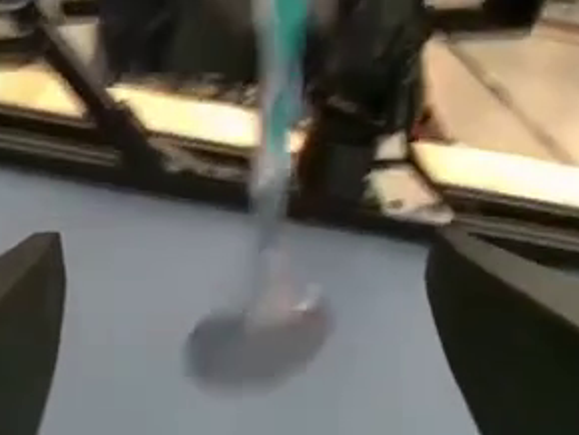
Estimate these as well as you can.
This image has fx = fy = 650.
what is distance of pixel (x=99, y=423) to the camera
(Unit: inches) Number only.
11.7
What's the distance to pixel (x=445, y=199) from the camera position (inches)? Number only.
21.0
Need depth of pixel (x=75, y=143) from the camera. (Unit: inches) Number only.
18.4
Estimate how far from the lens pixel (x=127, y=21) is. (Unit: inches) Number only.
6.4
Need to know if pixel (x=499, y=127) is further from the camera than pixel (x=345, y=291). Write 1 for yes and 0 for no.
1
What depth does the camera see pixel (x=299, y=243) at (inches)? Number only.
18.3
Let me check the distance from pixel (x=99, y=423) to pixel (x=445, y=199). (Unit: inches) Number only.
13.0
